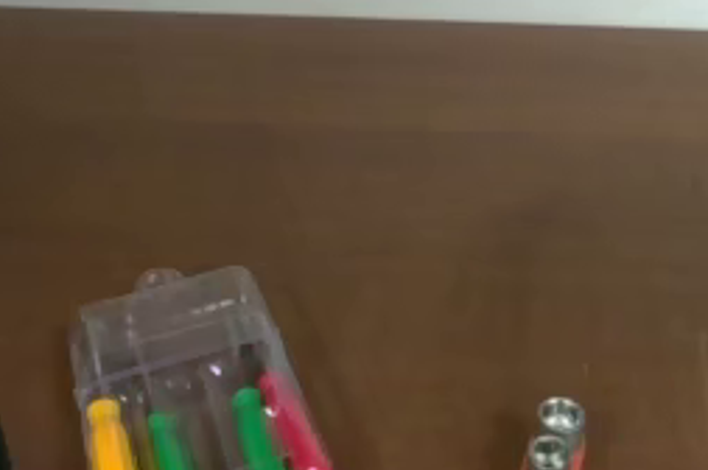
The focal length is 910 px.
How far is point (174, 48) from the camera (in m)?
0.59
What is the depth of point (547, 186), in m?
0.46
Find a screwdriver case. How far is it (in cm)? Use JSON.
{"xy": [205, 451], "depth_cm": 30.2}
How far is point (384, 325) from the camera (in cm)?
36.7
